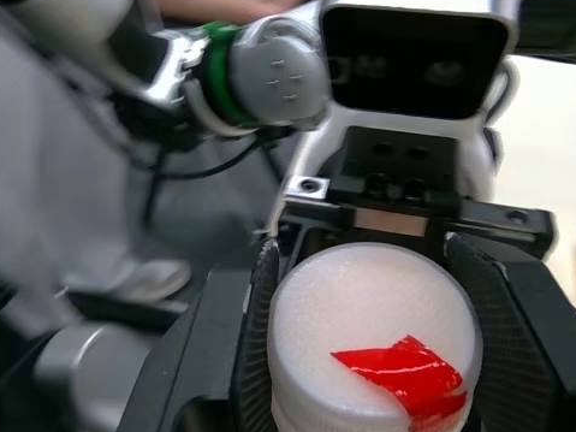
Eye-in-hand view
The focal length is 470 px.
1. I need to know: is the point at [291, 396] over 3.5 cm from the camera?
Yes.
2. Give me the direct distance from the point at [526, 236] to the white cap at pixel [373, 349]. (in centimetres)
6.2 cm.
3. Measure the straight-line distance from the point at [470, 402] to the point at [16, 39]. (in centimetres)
28.5 cm.
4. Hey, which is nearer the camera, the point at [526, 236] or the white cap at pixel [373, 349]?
The white cap at pixel [373, 349].
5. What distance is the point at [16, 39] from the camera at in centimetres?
26.1 cm.
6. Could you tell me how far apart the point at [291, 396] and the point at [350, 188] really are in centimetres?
6.2 cm.
